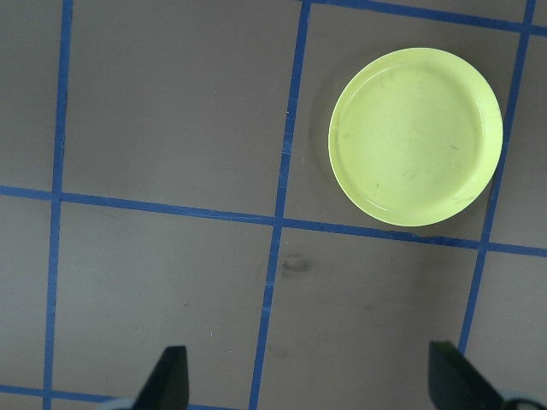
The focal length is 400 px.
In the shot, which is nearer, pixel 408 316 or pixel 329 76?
pixel 329 76

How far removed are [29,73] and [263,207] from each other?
0.939 ft

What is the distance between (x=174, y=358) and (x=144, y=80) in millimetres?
358

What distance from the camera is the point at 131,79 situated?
42.0 cm

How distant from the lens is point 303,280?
460mm

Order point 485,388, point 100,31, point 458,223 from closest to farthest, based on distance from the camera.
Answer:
point 485,388 → point 100,31 → point 458,223

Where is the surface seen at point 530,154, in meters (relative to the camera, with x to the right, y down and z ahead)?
(0.285, -0.057, 0.444)

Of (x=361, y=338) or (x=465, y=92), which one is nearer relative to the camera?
(x=465, y=92)

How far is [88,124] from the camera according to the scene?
0.425 metres

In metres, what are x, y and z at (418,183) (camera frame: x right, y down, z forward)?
(0.158, -0.024, 0.441)

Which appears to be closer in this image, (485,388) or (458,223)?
(485,388)

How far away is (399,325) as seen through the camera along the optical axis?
47.2 cm

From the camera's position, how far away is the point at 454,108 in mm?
428

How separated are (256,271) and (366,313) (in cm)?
13.9

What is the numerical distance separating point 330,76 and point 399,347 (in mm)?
327

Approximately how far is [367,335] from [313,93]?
0.289 meters

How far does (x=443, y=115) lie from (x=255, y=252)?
0.256m

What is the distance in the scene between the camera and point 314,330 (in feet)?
1.542

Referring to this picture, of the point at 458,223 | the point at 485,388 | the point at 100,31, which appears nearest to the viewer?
the point at 485,388

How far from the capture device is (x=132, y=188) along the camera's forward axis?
0.438 meters

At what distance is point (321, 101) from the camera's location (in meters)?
0.428

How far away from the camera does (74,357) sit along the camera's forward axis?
0.467 m

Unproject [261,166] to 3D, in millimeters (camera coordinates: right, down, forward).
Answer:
(-17, -42, 438)
